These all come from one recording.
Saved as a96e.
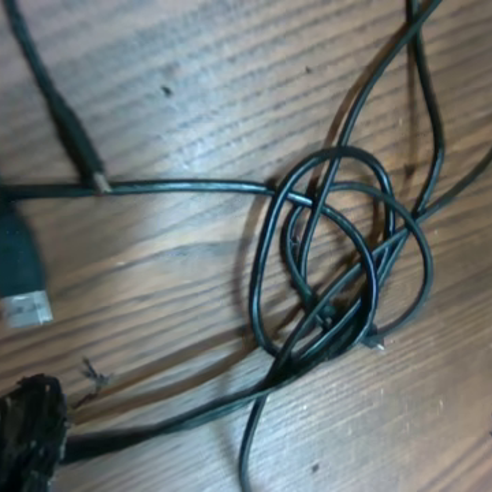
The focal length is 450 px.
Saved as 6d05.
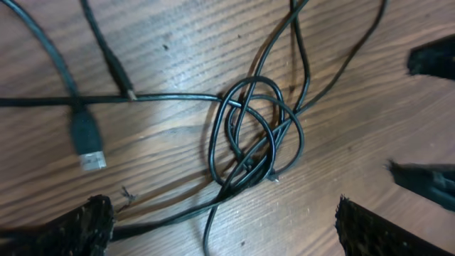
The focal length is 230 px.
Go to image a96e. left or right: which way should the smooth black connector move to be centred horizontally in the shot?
right

